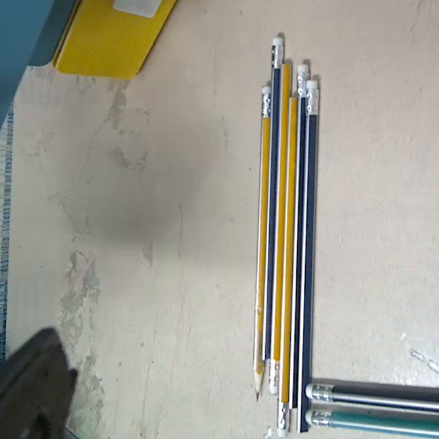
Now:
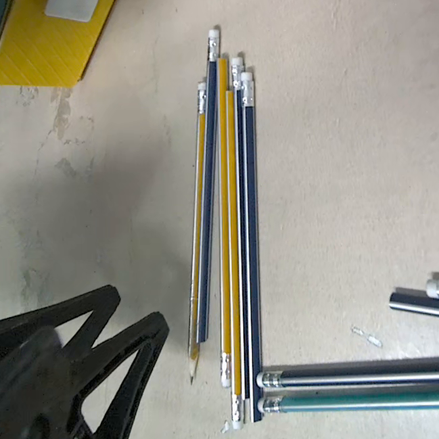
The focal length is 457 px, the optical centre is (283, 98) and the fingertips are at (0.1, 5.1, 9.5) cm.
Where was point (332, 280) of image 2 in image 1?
[393, 299]
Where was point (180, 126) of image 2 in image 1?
[239, 128]
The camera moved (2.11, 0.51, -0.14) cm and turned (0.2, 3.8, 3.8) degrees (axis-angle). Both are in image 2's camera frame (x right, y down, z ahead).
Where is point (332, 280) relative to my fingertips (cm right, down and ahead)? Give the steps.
Same point in image 1: (393, 299)
Lens distortion: small
Corrected for the turn = (393, 299) rotated by (-0.2, -3.8, -3.8) degrees = (374, 291)
Disparity in x = 374 - 332 = 42 px
Pixels from centre = 374 - 283 = 91 px
Depth = (focal length × move right - pixels from centre × move ahead) / disparity = (457 × 2.11 - 91 × (-0.14)) / 42 = (964.27 - (-12.74)) / 42 = 977.01 / 42 = 23.3 cm
Right of the camera ≈ 2.5 cm
Down from the camera ≈ 8.6 cm
From the fingertips = (right, down, depth) - fingertips = (2.5, 8.6, 23.3) - (0.1, 5.1, 9.5) = (2.4, 3.5, 13.8) cm
Between the fingers? no
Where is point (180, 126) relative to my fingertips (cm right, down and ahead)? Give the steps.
Same point in image 1: (239, 128)
Lens distortion: small
Corrected for the turn = (239, 128) rotated by (-0.2, -3.8, -3.8) degrees = (210, 134)
Disparity in x = 210 - 180 = 30 px
Pixels from centre = 210 - 283 = -73 px
Depth = (focal length × move right - pixels from centre × move ahead) / disparity = (457 × 2.11 - (-73) × (-0.14)) / 30 = (964.27 - 10.22) / 30 = 954.05 / 30 = 31.8 cm
Right of the camera ≈ -7.1 cm
Down from the camera ≈ 1.8 cm
From the fingertips = (right, down, depth) - fingertips = (-7.1, 1.8, 31.8) - (0.1, 5.1, 9.5) = (-7.2, -3.3, 22.3) cm
Between the fingers? no
